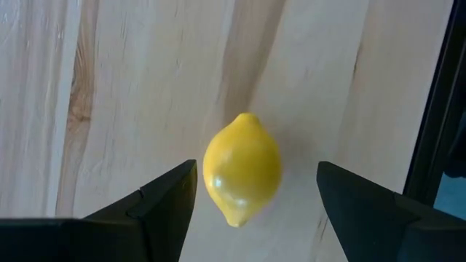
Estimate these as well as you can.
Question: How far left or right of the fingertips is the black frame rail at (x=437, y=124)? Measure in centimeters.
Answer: 12 cm right.

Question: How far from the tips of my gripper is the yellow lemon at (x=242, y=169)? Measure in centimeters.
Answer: 1 cm.

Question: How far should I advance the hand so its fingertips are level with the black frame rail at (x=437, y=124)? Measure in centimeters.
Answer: 5 cm.

